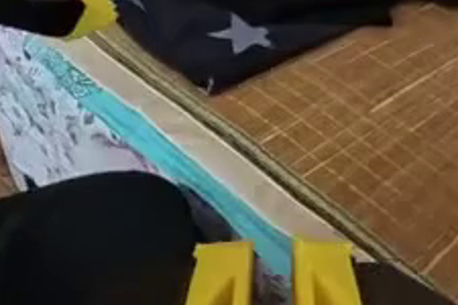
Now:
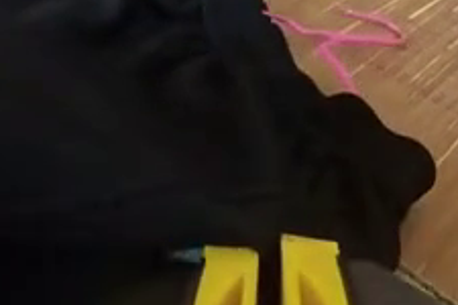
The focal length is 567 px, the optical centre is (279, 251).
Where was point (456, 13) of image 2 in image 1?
out of view
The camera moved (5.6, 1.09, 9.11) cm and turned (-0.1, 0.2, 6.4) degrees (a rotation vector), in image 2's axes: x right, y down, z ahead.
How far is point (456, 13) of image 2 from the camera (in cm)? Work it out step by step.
Same point in image 1: out of view, so can't triangulate
Depth ≈ 54.5 cm
